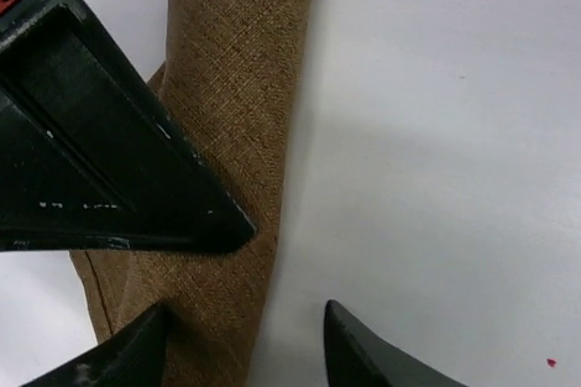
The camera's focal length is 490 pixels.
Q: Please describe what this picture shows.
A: A close-up view shows a piece of brown woven fabric on a white surface, with a scuffed black angular object over it at the left and two dark gripper fingertips at the bottom edge.
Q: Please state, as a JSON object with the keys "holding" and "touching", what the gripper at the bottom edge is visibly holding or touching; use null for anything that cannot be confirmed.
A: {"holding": null, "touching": null}
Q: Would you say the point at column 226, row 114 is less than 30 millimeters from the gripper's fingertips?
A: no
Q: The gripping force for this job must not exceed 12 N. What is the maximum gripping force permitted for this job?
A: 12 N
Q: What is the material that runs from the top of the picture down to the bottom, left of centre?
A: Brown woven fabric
